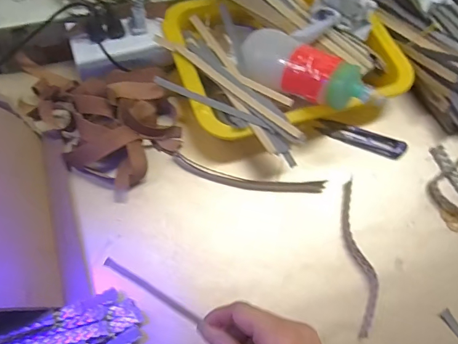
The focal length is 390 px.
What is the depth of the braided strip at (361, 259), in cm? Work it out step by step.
Edge pixels: (345, 182), (370, 332)
Real size ≈ 15.7 cm
Apparent size = √((370 - 345)² + (332 - 182)²) = 152 px
Distance = focal length · real size / apparent size = 390 · 15.7 / 152 = 40.3 cm
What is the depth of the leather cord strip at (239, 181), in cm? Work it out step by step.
Edge pixels: (175, 162), (323, 190)
Real size ≈ 16.8 cm
Apparent size = √((323 - 175)² + (190 - 162)²) = 151 px
Distance = focal length · real size / apparent size = 390 · 16.8 / 151 = 43.4 cm
